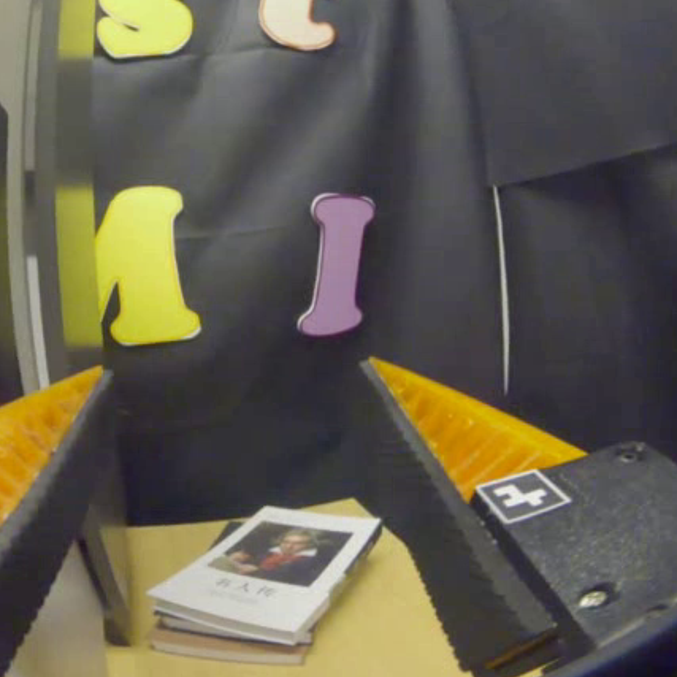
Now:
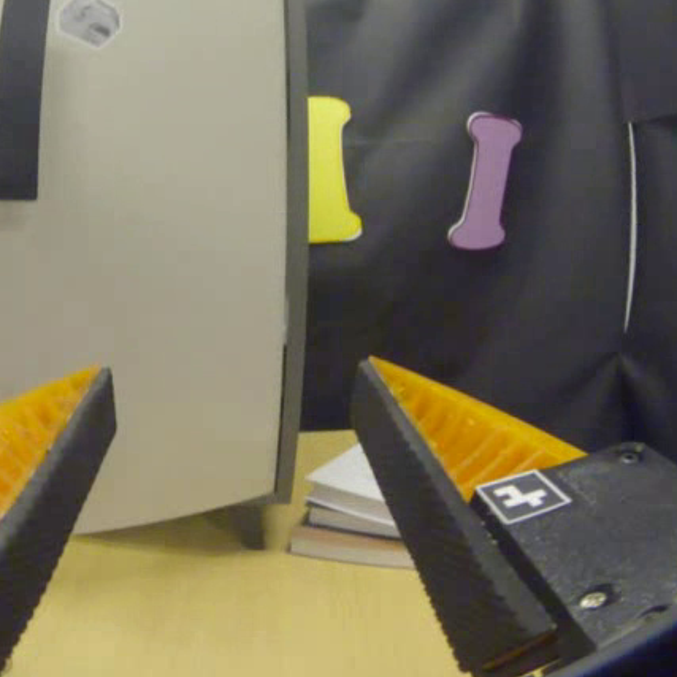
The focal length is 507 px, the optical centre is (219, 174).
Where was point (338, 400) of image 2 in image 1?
[181, 502]
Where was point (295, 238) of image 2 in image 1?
hidden
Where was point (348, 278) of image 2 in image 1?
[186, 377]
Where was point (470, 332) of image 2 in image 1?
[329, 420]
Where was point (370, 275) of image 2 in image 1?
[211, 371]
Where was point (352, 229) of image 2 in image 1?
[190, 327]
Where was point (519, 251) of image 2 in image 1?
[376, 332]
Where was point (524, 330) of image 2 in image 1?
hidden
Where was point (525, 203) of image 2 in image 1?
[381, 283]
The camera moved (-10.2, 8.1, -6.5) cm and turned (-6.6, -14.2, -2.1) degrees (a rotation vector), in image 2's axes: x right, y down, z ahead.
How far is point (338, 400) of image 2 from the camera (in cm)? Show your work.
In image 1: (181, 502)
Lens distortion: too large to triangulate
Depth by eye ≈ 86.9 cm
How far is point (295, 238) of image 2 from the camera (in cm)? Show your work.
In image 1: hidden, so can't triangulate
Depth by eye ≈ 40.9 cm
